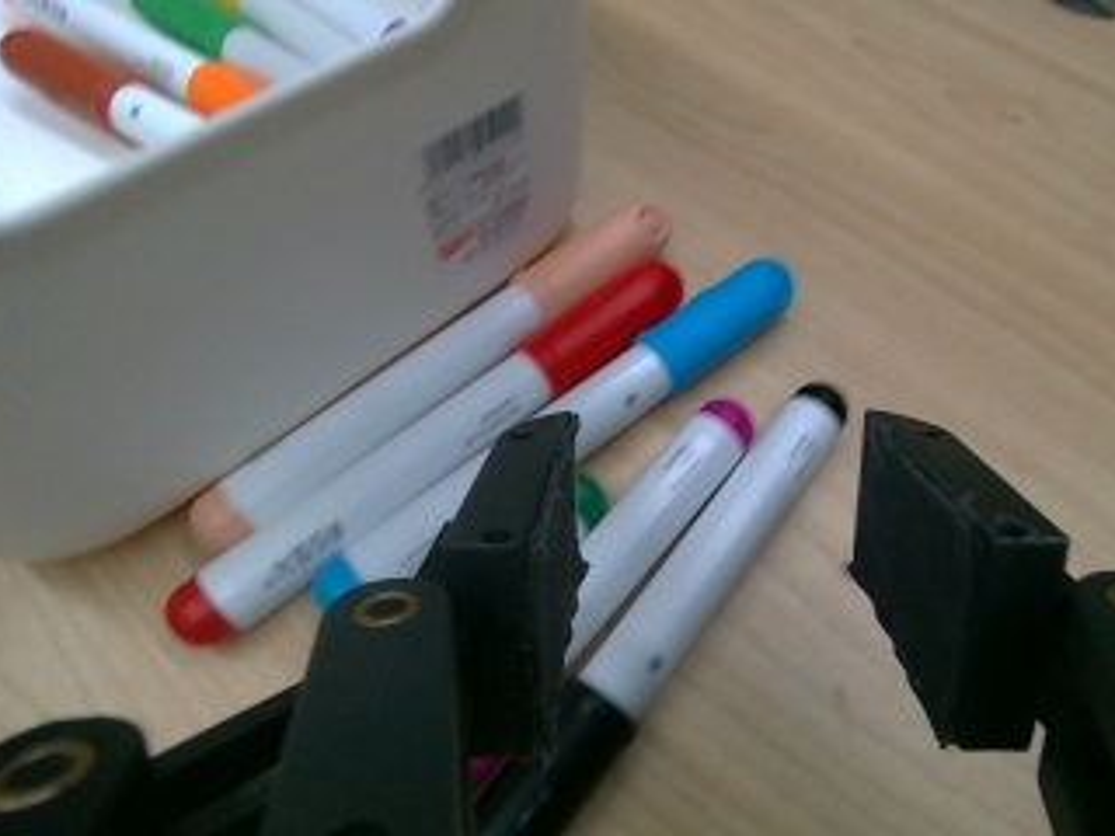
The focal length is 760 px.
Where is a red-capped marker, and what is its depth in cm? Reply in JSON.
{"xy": [266, 566], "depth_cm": 14.9}
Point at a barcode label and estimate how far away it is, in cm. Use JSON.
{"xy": [496, 123], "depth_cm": 14.7}
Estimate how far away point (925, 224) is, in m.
0.226
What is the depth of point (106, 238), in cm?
10.4
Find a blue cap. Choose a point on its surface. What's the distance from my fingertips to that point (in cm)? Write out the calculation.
Where the fingertips would meet: pixel (717, 462), depth ~ 11.2 cm
Blue cap: pixel (736, 304), depth ~ 18.6 cm
Forward = object depth - fingertip depth = 18.6 - 11.2 = 7.4 cm
Right of the fingertips ~ 1.1 cm
Down from the fingertips ~ -3.4 cm
Straight-line distance = sqrt(forward**2 + right**2 + down**2) = sqrt(7.4**2 + 1.1**2 + (-3.4)**2) = 8.2 cm
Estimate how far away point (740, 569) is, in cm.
15.9
